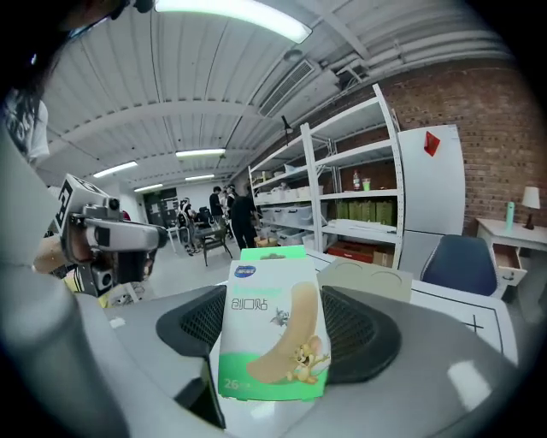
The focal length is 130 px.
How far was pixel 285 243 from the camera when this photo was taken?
7.030ft

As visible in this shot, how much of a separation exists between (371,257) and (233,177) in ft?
17.989

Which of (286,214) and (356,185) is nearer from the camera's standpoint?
(356,185)

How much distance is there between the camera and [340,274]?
329 millimetres

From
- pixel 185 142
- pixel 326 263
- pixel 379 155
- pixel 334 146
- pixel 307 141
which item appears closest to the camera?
pixel 326 263

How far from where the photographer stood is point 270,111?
5.873 ft

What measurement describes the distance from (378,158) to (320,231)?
123.4cm

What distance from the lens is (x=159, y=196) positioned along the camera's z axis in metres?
4.612

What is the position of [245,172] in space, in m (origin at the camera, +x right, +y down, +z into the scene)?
(-1.087, -1.920, 4.841)

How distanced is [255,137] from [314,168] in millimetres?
2556

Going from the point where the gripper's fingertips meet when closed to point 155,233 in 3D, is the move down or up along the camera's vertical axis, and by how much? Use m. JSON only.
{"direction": "up", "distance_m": 0.040}

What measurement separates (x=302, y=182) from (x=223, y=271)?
7.396 ft

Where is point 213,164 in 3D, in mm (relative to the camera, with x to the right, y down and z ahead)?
(-2376, -2236, 4609)

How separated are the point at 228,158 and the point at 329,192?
153.40 inches

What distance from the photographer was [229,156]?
4.145 m

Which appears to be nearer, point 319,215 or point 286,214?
point 319,215

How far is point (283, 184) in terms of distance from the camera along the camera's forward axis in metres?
2.318

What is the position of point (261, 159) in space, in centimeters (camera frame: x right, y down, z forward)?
(-35.2, -189.9, 374.9)

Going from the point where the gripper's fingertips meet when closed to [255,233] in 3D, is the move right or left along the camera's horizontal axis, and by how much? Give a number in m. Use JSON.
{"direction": "left", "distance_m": 0.420}

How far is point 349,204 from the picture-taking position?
1.505m

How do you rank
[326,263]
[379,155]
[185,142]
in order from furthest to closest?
[185,142] → [379,155] → [326,263]

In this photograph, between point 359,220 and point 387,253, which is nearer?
point 387,253

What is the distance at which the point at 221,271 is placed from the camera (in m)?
2.070

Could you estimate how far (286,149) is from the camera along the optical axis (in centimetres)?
189.7

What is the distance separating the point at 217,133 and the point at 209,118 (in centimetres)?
64.1

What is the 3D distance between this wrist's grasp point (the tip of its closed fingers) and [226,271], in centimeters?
224.5

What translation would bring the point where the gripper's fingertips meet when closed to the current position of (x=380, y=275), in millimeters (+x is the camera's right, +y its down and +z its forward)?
(297, 92, 169)
